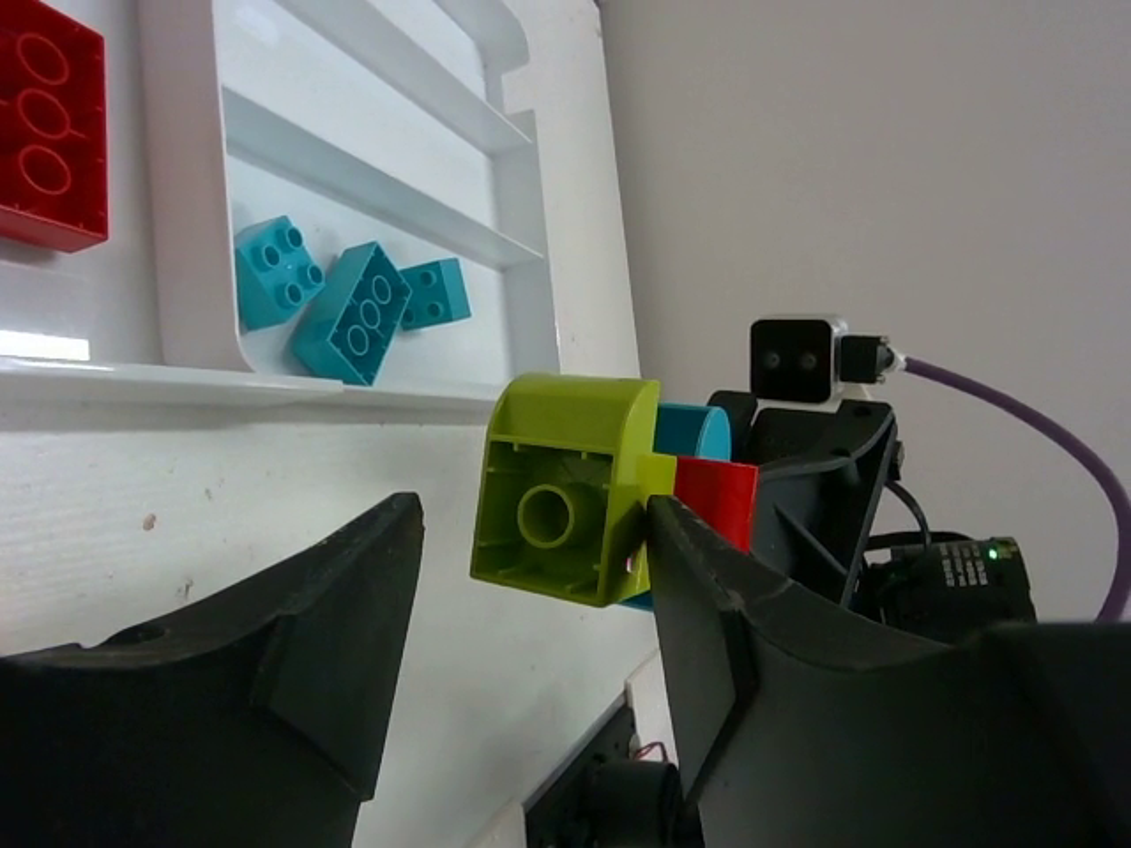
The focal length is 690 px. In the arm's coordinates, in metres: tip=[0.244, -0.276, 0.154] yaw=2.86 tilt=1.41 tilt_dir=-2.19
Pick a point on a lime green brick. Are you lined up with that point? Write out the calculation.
Lime green brick: at (571, 467)
Going straight down, the gripper lands at: (542, 509)
Offset right in the image ≈ 0.001 m
Offset up in the image ≈ 0.009 m
Image right, in the arm's axes = (cos(yaw), sin(yaw)) = (cos(2.86), sin(2.86)) = (-0.961, 0.278)
Image up, in the arm's axes = (-sin(yaw), cos(yaw)) = (-0.278, -0.961)
Move = offset right * image right + offset up * image up = 0.001 * (-0.961, 0.278) + 0.009 * (-0.278, -0.961) = (-0.003, -0.008) m
New position = tip + move = (0.244, -0.276) + (-0.003, -0.008) = (0.241, -0.284) m
Length of the move = sqrt((-0.003)^2 + (-0.008)^2) = 0.009 m
Lined up (within 0.02 m)? 0.009 < 0.02, so yes
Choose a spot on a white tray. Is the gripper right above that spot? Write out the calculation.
White tray: at (343, 115)
Going straight down, the gripper lands at: (542, 509)
Offset right in the image ≈ 0.067 m (as if seen from straight overhead; perspective puts the point's pixel left of the landing spot)
Offset up in the image ≈ 0.222 m
Image right, in the arm's axes = (cos(yaw), sin(yaw)) = (cos(2.86), sin(2.86)) = (-0.961, 0.278)
Image up, in the arm's axes = (-sin(yaw), cos(yaw)) = (-0.278, -0.961)
Move = offset right * image right + offset up * image up = 0.067 * (-0.961, 0.278) + 0.222 * (-0.278, -0.961) = (-0.126, -0.195) m
New position = tip + move = (0.244, -0.276) + (-0.126, -0.195) = (0.118, -0.471) m
Length of the move = sqrt((-0.126)^2 + (-0.195)^2) = 0.232 m
Lined up (within 0.02 m)? 0.232 >= 0.02, so no
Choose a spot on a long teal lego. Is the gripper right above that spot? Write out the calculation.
Long teal lego: at (280, 278)
Going straight down, the gripper lands at: (542, 509)
Offset right in the image ≈ 0.030 m (as if seen from straight overhead; perspective puts the point's pixel left of the landing spot)
Offset up in the image ≈ 0.106 m
Image right, in the arm's axes = (cos(yaw), sin(yaw)) = (cos(2.86), sin(2.86)) = (-0.961, 0.278)
Image up, in the arm's axes = (-sin(yaw), cos(yaw)) = (-0.278, -0.961)
Move = offset right * image right + offset up * image up = 0.030 * (-0.961, 0.278) + 0.106 * (-0.278, -0.961) = (-0.058, -0.094) m
New position = tip + move = (0.244, -0.276) + (-0.058, -0.094) = (0.186, -0.370) m
Length of the move = sqrt((-0.058)^2 + (-0.094)^2) = 0.110 m
Lined up (within 0.02 m)? 0.110 >= 0.02, so no
